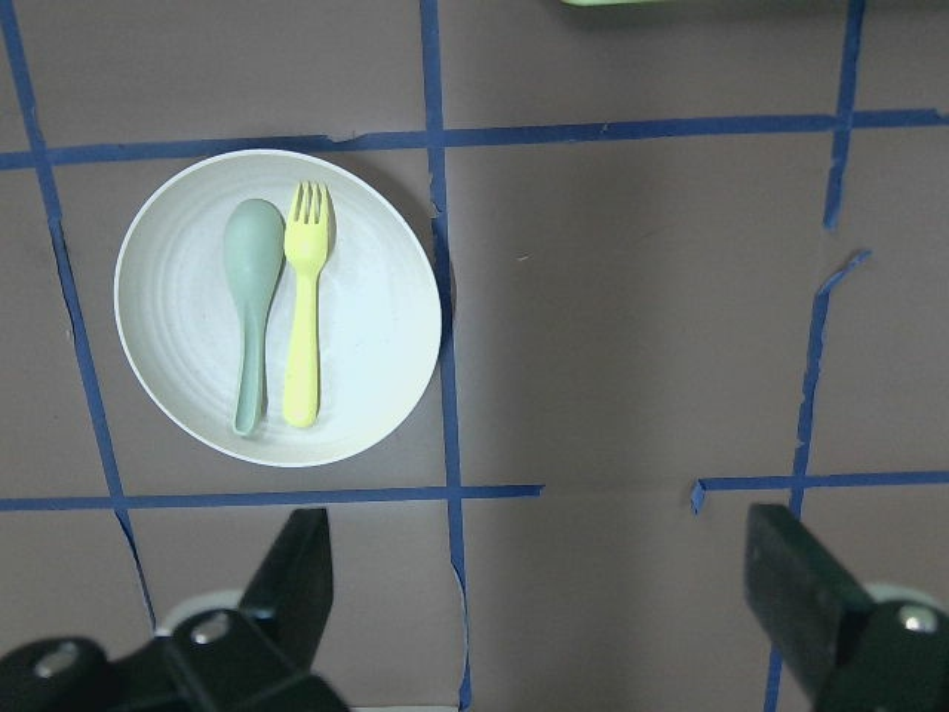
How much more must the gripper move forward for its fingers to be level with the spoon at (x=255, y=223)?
27.5 centimeters

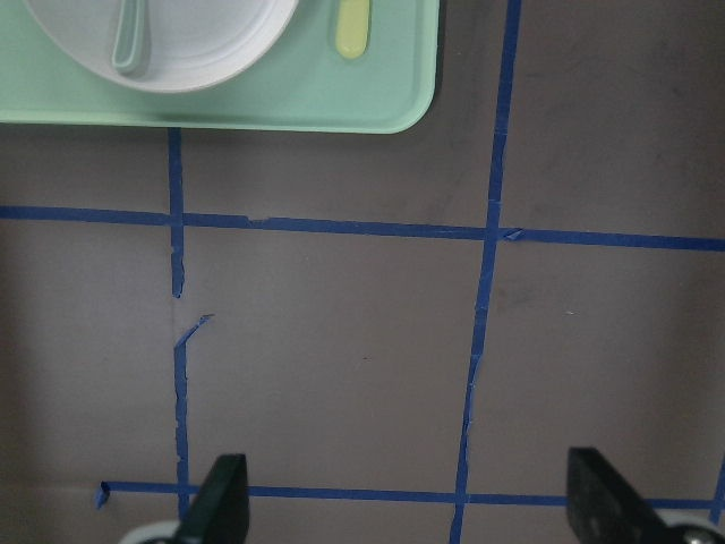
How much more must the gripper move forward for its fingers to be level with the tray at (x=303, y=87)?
23.8 centimeters

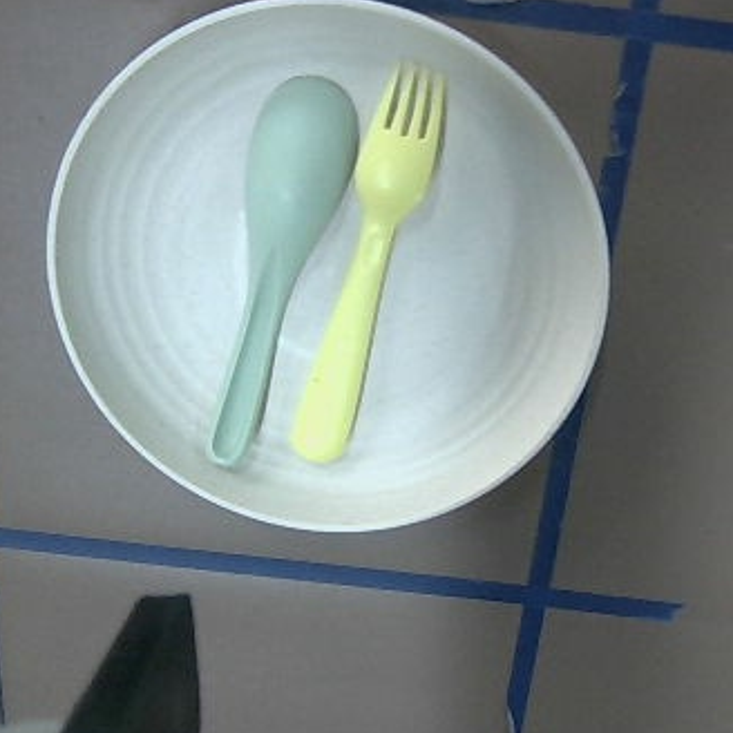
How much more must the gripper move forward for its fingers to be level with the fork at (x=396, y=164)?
22.3 centimeters

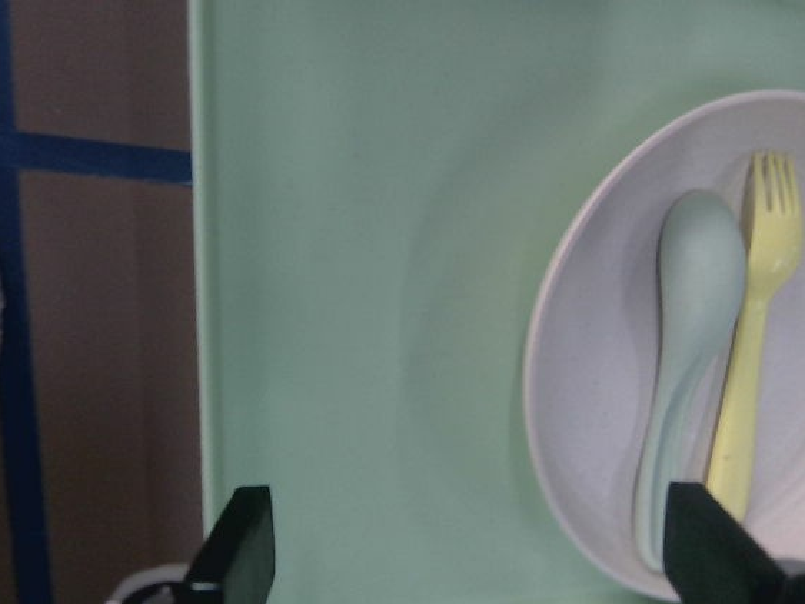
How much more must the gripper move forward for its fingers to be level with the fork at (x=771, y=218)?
11.4 centimeters

